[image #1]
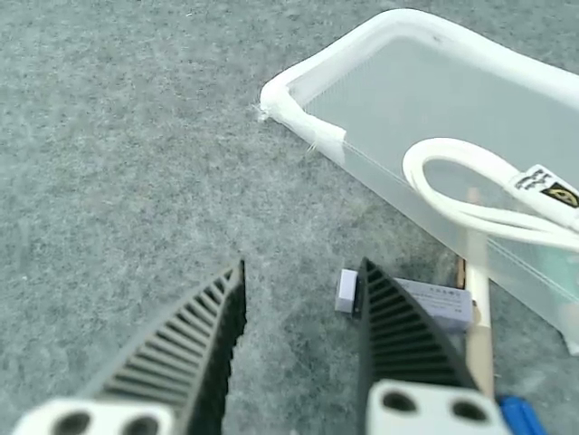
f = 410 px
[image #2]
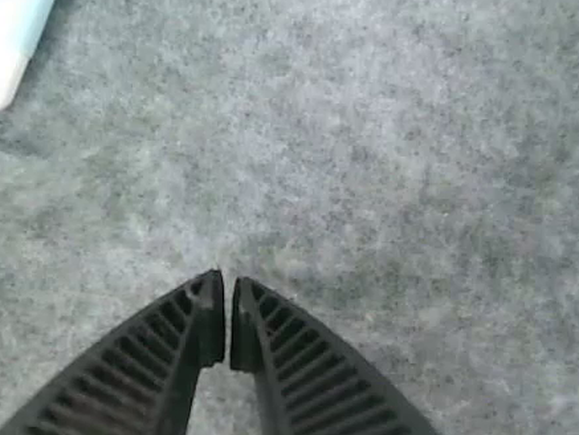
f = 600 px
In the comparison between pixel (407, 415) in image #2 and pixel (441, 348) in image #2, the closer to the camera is pixel (407, 415) in image #2.
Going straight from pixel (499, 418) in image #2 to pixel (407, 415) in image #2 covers 60 mm.
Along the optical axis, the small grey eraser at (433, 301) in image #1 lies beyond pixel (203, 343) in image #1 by 77 mm.
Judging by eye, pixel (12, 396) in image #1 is 176 mm from the camera.
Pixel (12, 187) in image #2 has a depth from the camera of 134 mm.
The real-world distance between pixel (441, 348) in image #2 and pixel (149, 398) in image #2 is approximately 72 mm.
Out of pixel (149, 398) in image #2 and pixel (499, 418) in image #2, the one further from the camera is pixel (499, 418) in image #2.
